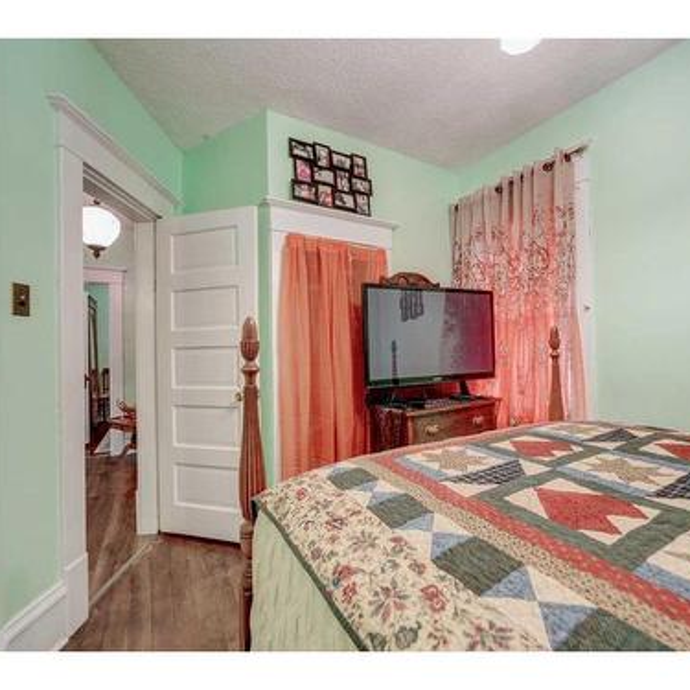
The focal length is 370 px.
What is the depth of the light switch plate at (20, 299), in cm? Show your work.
Endpoints: (21, 283), (21, 317)
Physical size ≈ 12.3 cm
Apparent size = 317 - 283 = 34 px
Distance from the camera = focal length * physical size / apparent size = 370 * 12.3 / 34 = 133.9 cm
